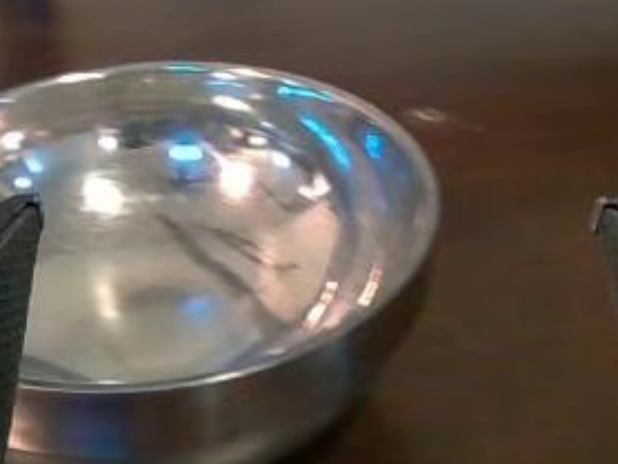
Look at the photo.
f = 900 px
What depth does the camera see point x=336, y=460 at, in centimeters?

26 cm.

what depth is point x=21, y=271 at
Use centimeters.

Approximately 10 cm.

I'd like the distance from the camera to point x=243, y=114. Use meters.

I'd say 0.30 m.

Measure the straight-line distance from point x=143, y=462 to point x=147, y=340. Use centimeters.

The distance is about 7 cm.

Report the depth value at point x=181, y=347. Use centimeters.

Roughly 27 cm from the viewpoint.

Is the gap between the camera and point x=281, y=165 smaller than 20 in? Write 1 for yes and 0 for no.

1

